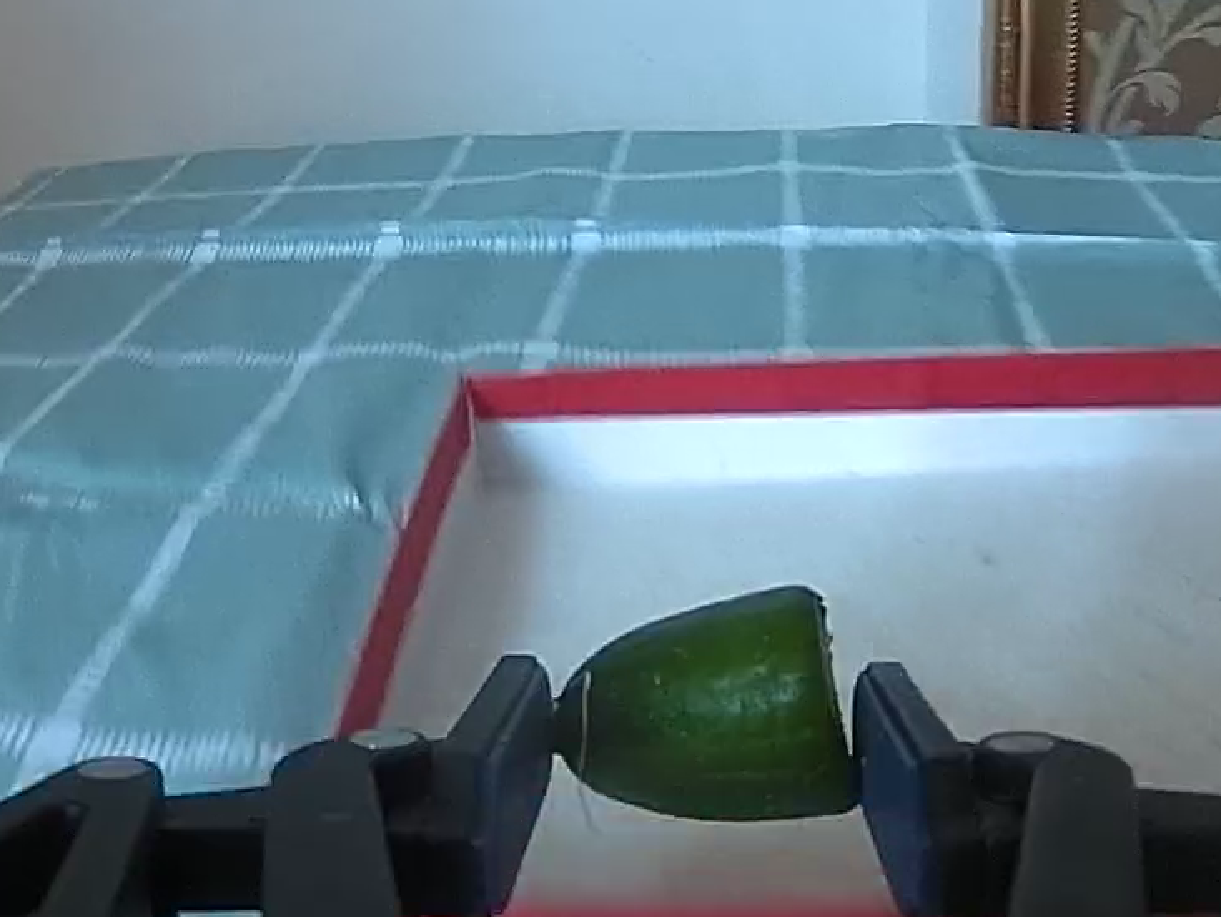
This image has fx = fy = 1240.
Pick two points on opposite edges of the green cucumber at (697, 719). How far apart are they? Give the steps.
Real span ≈ 2.6 cm
Opposite edges: (678, 614), (716, 818)
Span in the image = √((716 − 678)² + (818 − 614)²) = 208 px
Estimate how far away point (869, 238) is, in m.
0.525
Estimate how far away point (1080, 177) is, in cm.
60.1
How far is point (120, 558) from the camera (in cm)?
32.6
